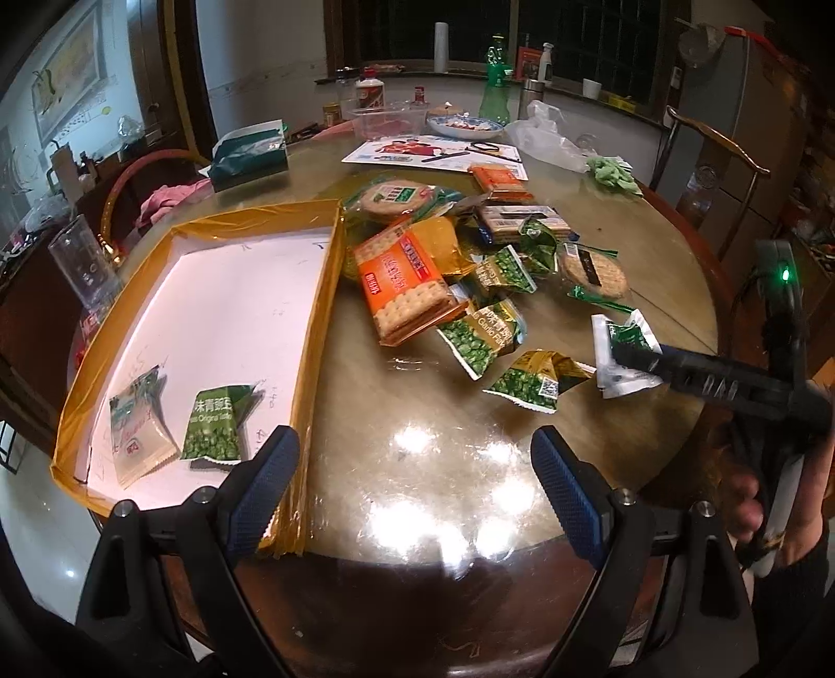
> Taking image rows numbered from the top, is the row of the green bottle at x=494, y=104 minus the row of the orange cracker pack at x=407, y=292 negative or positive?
Negative
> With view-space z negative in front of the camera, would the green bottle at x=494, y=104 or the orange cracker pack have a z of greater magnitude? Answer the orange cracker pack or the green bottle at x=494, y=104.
The green bottle
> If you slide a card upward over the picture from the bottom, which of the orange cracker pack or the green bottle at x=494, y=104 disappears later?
The green bottle
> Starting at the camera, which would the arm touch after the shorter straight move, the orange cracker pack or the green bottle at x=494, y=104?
The orange cracker pack
